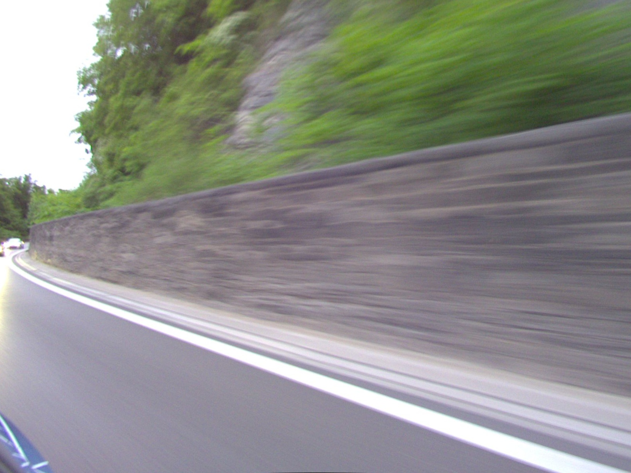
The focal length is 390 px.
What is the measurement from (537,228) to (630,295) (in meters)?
0.96

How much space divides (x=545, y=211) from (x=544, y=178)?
0.33 m

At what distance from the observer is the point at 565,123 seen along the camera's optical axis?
3.92 m

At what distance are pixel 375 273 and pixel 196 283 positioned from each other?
4.93 m

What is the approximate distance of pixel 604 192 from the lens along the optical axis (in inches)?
143

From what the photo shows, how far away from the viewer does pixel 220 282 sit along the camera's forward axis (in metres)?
8.08

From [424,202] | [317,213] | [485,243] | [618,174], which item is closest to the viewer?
[618,174]

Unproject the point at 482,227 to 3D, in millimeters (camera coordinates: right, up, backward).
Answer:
(1896, 101, -4427)

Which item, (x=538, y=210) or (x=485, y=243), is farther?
(x=485, y=243)

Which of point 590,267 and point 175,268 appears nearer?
point 590,267

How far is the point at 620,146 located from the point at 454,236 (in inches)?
69.1

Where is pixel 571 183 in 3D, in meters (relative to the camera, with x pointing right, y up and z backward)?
(2.52, 0.50, -3.84)

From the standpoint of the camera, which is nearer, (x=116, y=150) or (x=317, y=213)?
(x=317, y=213)

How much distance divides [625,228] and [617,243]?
147 millimetres

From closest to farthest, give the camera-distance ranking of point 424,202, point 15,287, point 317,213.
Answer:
point 424,202 → point 317,213 → point 15,287

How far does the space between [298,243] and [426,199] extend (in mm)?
2367

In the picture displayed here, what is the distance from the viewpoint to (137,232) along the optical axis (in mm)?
11605

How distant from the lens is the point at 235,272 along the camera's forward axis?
25.3 ft

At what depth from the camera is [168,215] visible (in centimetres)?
1009

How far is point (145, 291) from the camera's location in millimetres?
10865

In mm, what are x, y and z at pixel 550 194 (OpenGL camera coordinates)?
(2411, 413, -4008)

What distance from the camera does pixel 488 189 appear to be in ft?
14.4

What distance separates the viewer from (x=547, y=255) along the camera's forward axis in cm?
398
